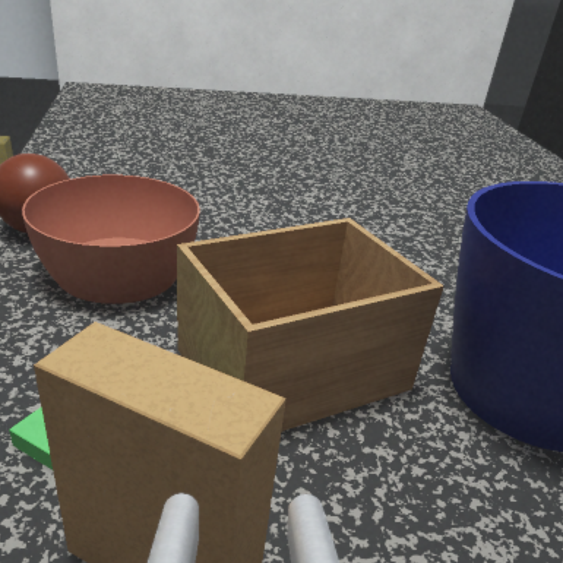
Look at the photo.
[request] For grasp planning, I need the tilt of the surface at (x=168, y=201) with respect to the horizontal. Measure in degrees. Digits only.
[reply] 81
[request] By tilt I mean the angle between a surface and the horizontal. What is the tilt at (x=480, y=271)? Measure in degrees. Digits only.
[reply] 82
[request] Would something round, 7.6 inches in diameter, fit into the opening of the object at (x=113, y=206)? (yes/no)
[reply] No
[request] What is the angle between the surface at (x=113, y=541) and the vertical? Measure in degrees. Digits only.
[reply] 0
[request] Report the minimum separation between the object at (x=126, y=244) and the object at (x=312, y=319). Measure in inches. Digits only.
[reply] 2.1
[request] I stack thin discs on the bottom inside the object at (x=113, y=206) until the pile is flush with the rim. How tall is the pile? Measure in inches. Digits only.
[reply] 2.2
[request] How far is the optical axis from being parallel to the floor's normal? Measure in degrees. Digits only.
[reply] 60
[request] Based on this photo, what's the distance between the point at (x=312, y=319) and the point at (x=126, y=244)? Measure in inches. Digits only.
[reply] 6.6
